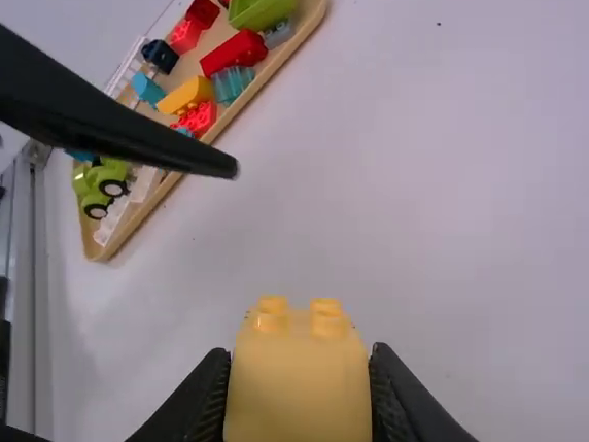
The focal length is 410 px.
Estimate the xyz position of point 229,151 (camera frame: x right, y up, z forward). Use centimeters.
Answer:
(-6.3, 6.6, 38.9)

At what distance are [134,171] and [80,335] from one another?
0.18 metres

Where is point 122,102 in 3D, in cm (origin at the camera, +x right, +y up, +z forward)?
(-25.0, 17.2, 58.2)

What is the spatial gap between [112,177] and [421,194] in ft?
1.08

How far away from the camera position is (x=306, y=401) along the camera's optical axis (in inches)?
3.34

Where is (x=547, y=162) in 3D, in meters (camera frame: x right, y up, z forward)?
(0.134, 0.031, 0.212)

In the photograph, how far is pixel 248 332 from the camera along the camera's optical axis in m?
0.10

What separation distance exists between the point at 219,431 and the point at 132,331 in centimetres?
31.5

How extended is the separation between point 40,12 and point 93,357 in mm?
529

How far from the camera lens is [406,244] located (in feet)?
0.79

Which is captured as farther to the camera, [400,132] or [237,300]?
[237,300]

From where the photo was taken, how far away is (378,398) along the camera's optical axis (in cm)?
8.0

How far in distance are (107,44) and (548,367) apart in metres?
0.74

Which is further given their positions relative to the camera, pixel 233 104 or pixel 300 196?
pixel 233 104

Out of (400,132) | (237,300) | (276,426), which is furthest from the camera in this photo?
(237,300)

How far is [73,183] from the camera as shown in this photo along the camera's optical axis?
51.8 cm

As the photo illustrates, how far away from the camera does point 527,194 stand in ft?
0.69

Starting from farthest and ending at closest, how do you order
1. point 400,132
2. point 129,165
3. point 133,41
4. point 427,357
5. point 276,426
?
point 133,41 → point 129,165 → point 400,132 → point 427,357 → point 276,426

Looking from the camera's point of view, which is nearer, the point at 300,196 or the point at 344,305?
the point at 344,305

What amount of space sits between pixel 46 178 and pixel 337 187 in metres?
0.60

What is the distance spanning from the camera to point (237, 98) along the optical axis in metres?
0.40

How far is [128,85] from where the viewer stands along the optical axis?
565 millimetres

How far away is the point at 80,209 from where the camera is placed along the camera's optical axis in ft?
1.65
